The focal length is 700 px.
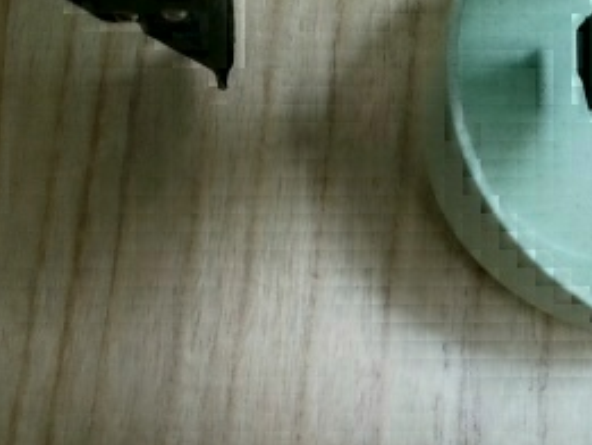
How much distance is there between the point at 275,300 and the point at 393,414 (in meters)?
0.04

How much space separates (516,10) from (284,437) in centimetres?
13.1

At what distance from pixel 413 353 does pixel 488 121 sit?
0.07 metres

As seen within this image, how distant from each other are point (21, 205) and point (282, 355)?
0.08 metres

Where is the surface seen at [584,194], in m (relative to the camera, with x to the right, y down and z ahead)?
(0.078, -0.008, 0.194)

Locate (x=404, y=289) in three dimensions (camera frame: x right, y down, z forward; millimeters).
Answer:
(30, 18, 192)

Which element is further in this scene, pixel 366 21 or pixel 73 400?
pixel 366 21

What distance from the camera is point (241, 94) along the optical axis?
0.20 meters

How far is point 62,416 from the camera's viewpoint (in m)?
0.18

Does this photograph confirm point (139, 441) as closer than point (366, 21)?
Yes

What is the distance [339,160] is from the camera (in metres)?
0.20

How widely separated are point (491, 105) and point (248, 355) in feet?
0.31

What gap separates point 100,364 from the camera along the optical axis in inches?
7.27

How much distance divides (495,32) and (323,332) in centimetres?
9.5

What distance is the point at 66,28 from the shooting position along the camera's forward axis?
19.9 centimetres

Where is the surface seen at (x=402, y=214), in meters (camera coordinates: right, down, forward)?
(0.029, -0.002, 0.195)

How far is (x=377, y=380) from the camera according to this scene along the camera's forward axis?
188mm

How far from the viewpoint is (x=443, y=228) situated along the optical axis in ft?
0.64

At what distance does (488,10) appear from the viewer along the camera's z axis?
0.19 meters

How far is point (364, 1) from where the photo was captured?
0.20m
